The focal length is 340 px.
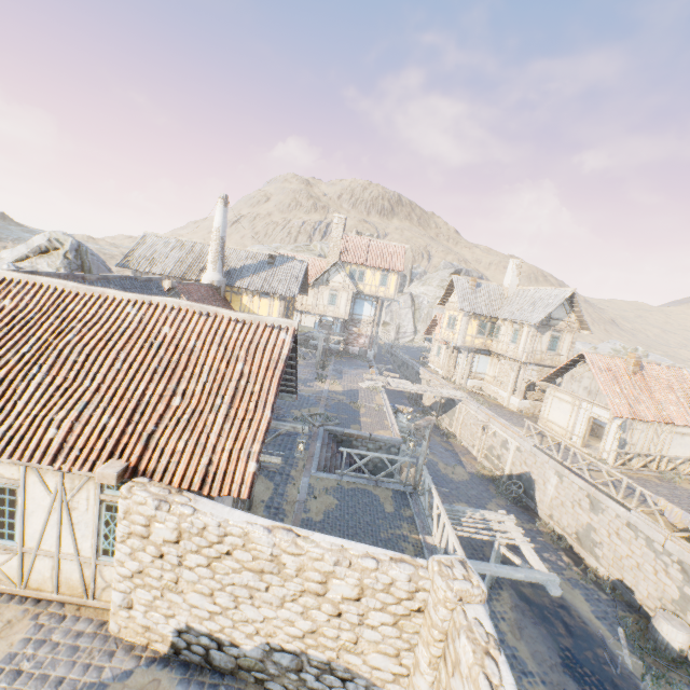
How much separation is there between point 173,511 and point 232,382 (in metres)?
2.82

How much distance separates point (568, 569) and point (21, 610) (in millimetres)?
18971

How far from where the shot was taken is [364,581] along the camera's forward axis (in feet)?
17.9

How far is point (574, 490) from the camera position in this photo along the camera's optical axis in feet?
56.8

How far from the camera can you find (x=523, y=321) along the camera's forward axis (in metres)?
26.8

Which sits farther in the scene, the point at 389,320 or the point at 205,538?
the point at 389,320

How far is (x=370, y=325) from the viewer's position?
38188 mm

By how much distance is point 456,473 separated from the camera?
73.3ft

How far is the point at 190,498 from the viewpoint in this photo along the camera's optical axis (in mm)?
6164

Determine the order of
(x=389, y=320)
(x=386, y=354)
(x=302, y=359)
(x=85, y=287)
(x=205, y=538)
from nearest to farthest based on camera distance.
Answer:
(x=205, y=538) < (x=85, y=287) < (x=302, y=359) < (x=386, y=354) < (x=389, y=320)

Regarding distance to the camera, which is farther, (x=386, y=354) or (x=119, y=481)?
(x=386, y=354)

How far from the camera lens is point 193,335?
8.47 meters

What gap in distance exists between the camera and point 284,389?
1200cm

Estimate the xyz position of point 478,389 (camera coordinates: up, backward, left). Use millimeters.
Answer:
(-4099, -31609, -12199)

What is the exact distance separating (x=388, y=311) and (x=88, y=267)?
58333mm

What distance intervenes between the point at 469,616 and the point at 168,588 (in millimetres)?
5102

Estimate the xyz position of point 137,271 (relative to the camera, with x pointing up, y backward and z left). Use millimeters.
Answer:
(5509, -25734, 15481)

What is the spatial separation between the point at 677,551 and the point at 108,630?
18.0 meters

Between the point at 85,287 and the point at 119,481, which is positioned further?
the point at 85,287

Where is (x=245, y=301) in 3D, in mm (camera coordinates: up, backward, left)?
(3346, -26438, 7642)

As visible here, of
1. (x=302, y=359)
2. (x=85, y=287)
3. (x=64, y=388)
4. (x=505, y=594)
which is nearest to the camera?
(x=64, y=388)

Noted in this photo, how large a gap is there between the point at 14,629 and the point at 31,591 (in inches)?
26.5

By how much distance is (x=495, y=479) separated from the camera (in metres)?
22.1
